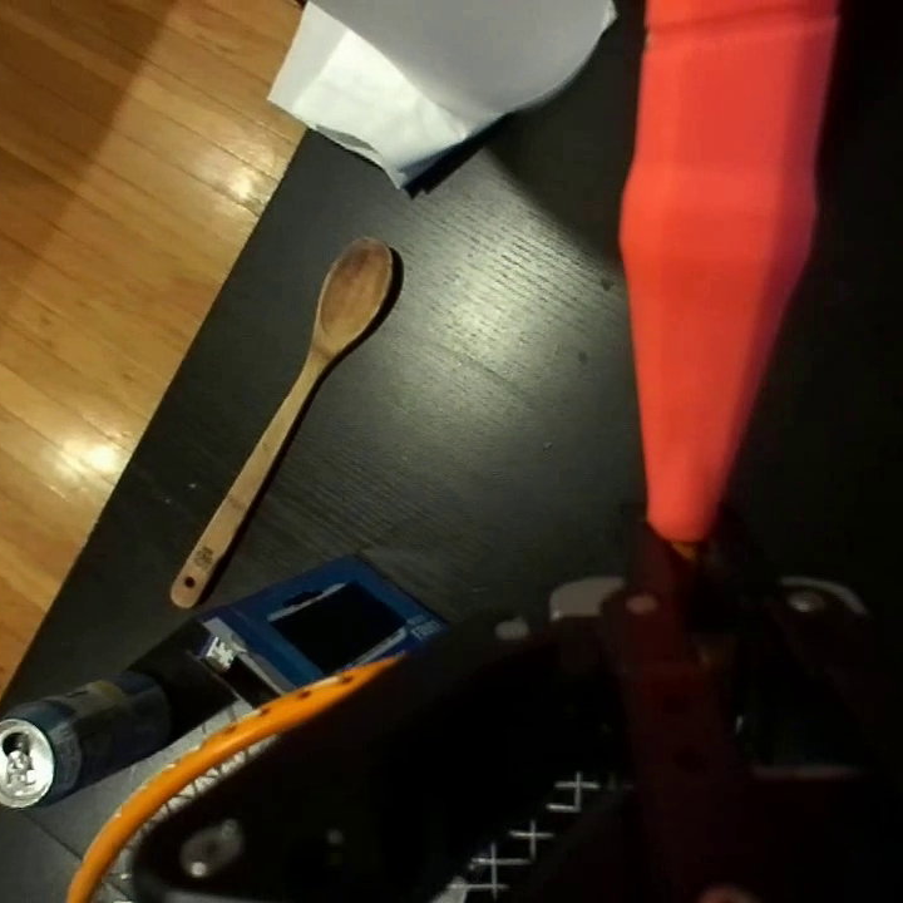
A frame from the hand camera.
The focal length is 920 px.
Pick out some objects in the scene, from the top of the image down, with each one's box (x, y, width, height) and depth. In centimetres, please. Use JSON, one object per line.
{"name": "white paper", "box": [270, 0, 345, 187], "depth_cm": 60.1}
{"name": "wooden spoon", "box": [171, 238, 223, 370], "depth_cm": 63.5}
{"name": "blue box", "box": [199, 557, 245, 137], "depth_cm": 56.4}

